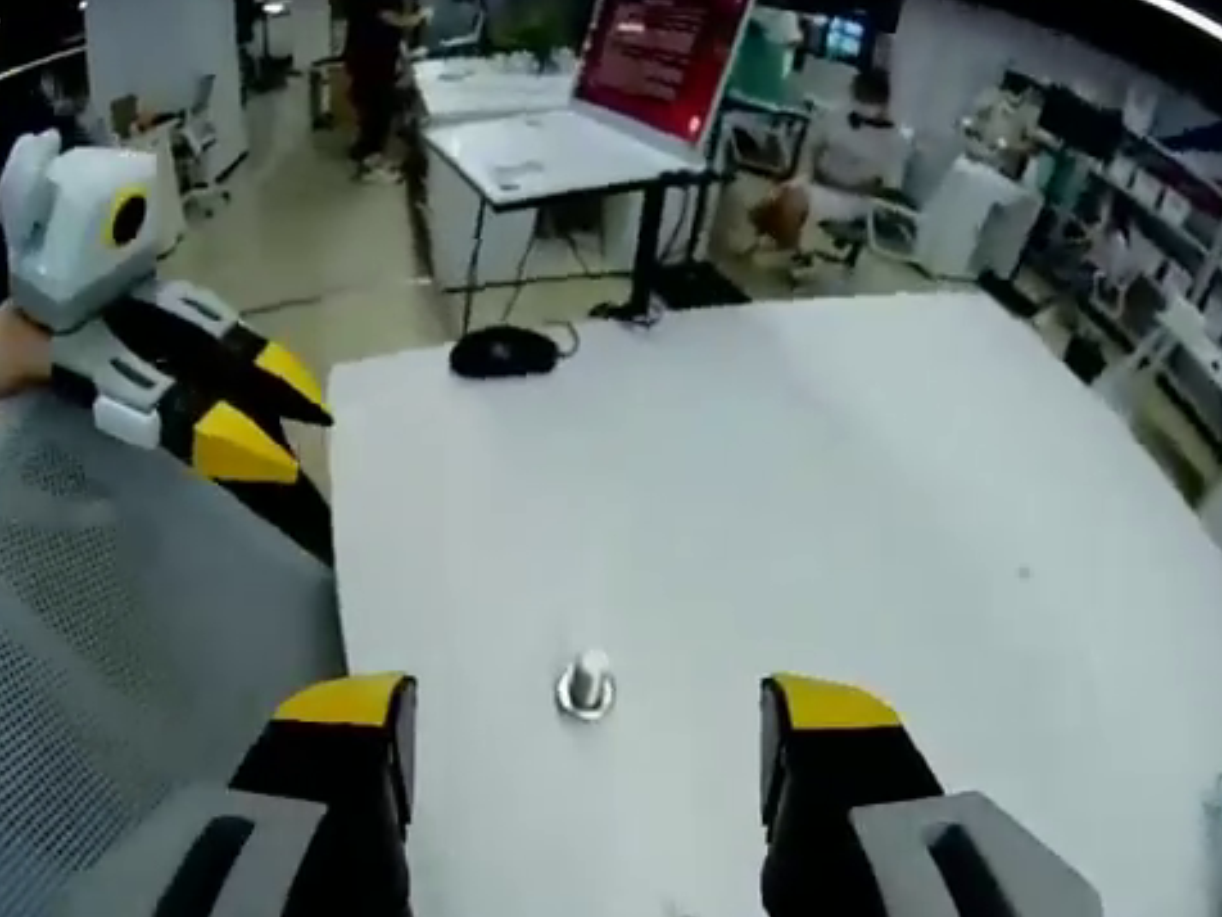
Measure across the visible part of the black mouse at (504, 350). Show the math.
Physical size ≈ 11.3 cm
Opposite edges: (453, 350), (558, 350)
Size in pixels = 558 - 453 = 105 px
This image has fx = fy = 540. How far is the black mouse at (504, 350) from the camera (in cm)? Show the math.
Distance = focal length · physical size / size in pixels = 540 · 11.3 / 105 = 58.1 cm
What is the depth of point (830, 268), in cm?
256.9
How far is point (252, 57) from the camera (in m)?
3.715
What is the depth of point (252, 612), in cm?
29.8
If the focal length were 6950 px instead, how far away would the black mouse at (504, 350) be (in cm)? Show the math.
Distance = focal length · physical size / size in pixels = 6950 · 11.3 / 105 = 748.0 cm
